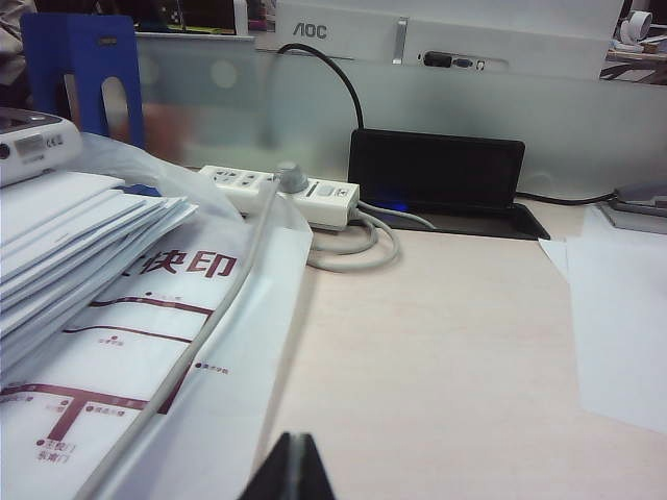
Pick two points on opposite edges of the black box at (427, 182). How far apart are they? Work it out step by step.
Real size ≈ 22.6 cm
Edges: (348, 176), (515, 189)
Size in pixels = √((515 - 348)² + (189 - 176)²) = 168 px
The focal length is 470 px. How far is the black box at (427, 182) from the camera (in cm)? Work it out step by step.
Distance from the camera = focal length × real size / size in pixels = 470 × 22.6 / 168 = 63.2 cm
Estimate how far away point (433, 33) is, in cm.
74.5
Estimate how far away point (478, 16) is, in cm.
72.7
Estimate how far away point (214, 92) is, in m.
0.635
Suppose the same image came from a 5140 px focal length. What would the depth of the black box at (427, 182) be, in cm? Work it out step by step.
Distance from the camera = focal length × real size / size in pixels = 5140 × 22.6 / 168 = 691.5 cm
